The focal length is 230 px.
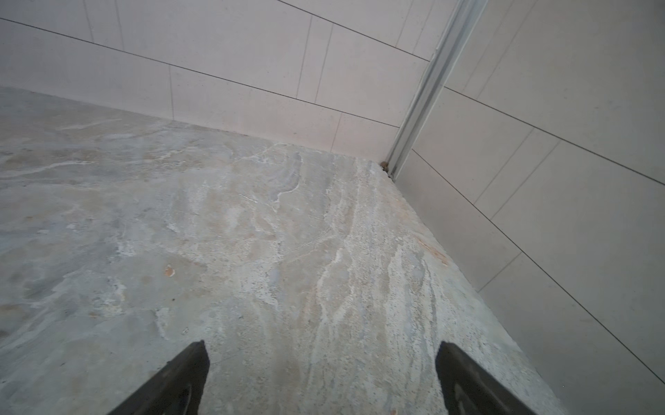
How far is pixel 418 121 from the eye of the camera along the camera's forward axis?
19.69 inches

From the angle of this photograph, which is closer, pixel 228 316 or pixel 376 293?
pixel 228 316

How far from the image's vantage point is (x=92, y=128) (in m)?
0.32

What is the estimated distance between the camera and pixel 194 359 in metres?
0.08

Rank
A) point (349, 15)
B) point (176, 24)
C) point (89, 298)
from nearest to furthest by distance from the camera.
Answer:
point (89, 298) < point (176, 24) < point (349, 15)

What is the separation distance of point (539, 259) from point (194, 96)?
0.58 m

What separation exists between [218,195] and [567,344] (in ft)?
1.44

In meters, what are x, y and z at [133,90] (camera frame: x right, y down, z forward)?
(-0.313, -0.211, 0.392)

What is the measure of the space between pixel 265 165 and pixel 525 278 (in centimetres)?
39.6

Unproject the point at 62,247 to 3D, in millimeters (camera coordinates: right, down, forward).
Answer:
(-205, 16, 186)

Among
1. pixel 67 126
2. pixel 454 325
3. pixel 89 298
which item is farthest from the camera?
pixel 67 126

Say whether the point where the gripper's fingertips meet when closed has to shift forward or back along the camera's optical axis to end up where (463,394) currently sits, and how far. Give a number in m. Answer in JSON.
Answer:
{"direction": "back", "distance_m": 0.018}

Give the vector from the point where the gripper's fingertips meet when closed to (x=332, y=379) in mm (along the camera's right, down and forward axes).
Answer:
(10, 56, 77)

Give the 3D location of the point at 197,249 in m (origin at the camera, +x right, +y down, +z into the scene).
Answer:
(-0.116, 0.022, 0.220)

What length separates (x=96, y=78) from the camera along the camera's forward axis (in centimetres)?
37.2

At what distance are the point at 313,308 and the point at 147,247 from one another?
15.6 cm

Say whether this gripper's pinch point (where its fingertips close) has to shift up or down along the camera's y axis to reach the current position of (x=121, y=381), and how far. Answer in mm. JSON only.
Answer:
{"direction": "down", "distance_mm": 36}

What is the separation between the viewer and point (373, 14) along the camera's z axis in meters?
0.40

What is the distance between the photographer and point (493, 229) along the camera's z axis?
1.152 feet

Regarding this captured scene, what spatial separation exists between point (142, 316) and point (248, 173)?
0.22 m

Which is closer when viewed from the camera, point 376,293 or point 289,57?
point 376,293

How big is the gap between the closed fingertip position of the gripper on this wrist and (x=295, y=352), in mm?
94

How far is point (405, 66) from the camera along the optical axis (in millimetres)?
456

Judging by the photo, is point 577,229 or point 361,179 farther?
point 361,179

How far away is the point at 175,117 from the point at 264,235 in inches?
12.92

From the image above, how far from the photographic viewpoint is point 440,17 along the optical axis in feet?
1.37

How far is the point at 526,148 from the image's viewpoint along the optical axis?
12.57 inches
